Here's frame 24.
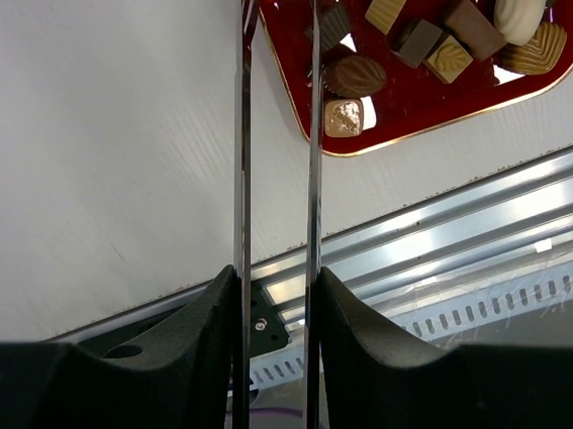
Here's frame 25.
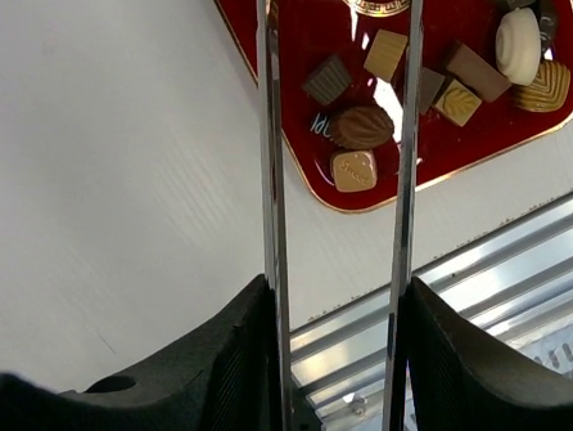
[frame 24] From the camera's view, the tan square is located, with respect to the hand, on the right.
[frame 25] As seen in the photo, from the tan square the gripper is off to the left.
